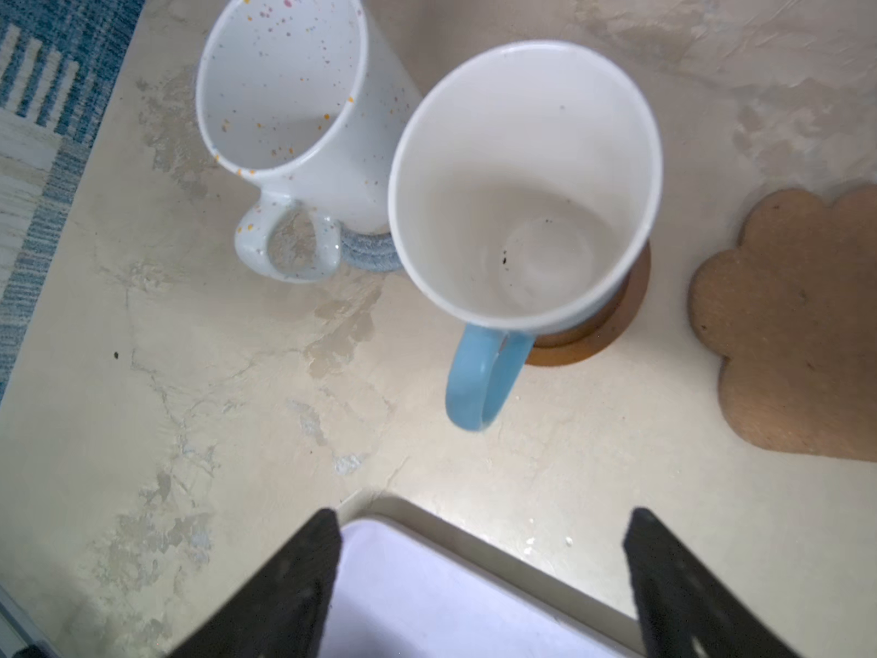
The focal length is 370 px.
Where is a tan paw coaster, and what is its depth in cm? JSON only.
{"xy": [841, 311], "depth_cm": 17.3}
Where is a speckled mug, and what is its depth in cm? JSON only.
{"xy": [308, 97], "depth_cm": 21.4}
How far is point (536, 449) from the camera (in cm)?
21.1
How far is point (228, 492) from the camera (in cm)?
26.7
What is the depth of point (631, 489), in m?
0.197
